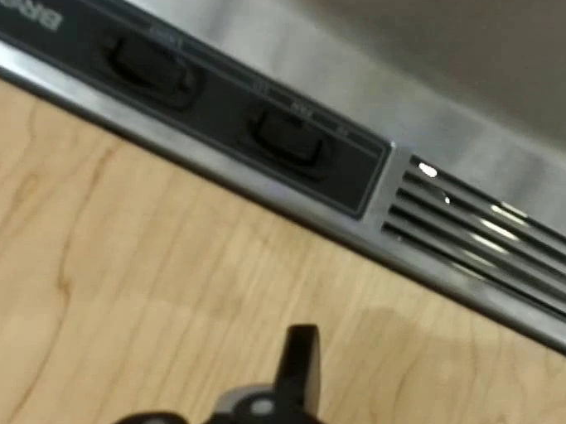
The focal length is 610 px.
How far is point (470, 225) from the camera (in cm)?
21.4
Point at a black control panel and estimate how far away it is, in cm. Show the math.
Pixel: (228, 98)
Edges: (132, 107), (173, 26)
Apparent span = sqrt((173 - 132)^2 + (107 - 26)^2) = 91 px
True span ≈ 3.0 cm
Depth = focal length * true span / apparent span = 610 * 3.0 / 91 = 20.1 cm
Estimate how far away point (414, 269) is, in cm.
20.6
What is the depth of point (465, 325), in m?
0.211
